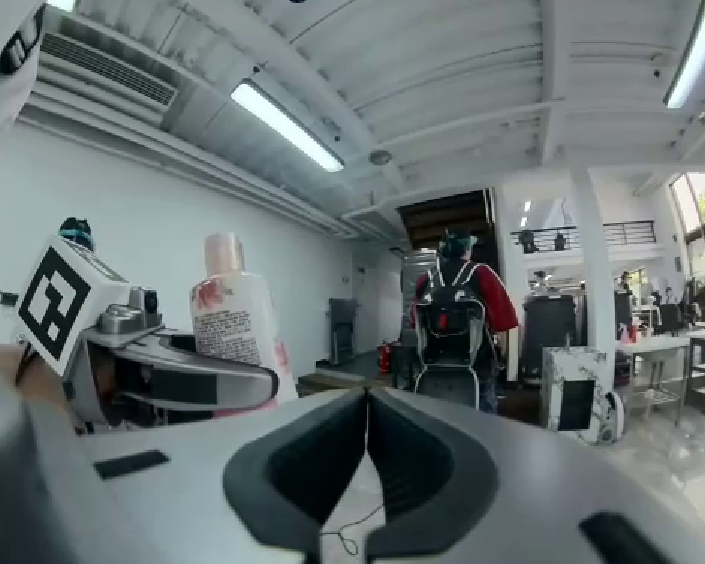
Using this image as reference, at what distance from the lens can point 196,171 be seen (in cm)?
208.8

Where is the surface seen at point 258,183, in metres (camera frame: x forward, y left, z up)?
(2.427, 1.115, 1.149)

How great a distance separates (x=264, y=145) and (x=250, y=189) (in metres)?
0.53

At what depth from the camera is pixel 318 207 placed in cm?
369.7

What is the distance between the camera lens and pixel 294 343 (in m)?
3.31

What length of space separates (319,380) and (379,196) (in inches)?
114.57

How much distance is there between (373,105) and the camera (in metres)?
1.69

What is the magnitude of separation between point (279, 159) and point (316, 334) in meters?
2.67

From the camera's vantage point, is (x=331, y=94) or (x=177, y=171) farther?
(x=177, y=171)

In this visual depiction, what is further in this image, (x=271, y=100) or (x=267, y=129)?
(x=267, y=129)

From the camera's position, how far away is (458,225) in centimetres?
325.6

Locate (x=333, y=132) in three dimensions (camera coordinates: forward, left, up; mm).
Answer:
(2044, 214, 1521)

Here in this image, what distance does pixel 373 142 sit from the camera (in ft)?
6.83

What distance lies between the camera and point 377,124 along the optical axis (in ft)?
6.33

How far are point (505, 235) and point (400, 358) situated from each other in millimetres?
1986

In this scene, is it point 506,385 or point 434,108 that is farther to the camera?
point 506,385

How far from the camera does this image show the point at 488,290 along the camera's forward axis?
1042 mm
